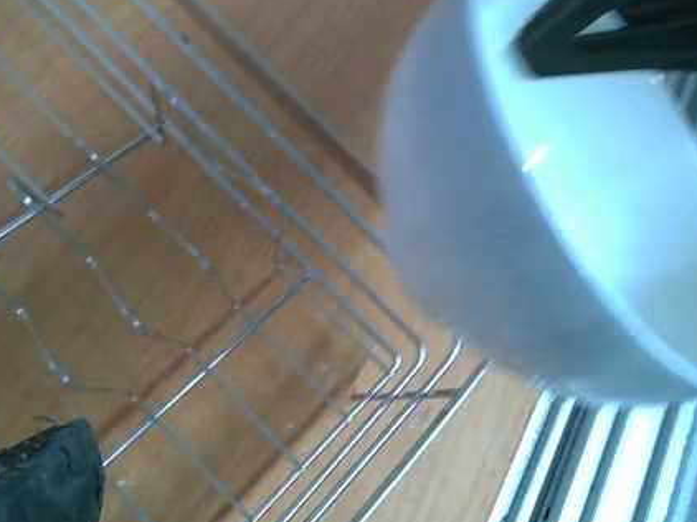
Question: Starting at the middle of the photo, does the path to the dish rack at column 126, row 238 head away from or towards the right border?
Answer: away from

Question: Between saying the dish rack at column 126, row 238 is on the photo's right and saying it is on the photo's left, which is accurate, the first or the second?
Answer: the second

